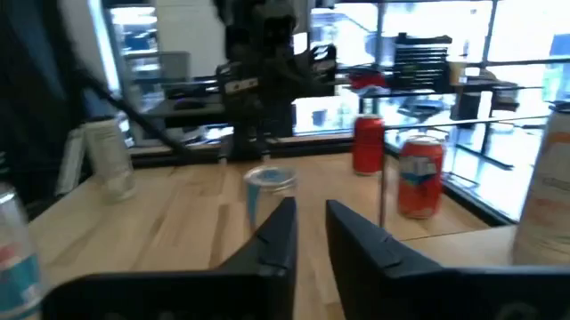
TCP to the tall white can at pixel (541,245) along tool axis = 4.6 inches.
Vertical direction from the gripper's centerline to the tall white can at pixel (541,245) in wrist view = Down.
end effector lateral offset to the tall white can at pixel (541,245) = Right: 8.4 inches.
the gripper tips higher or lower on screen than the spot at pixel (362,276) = Higher.
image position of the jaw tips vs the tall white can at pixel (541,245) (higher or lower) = Higher.
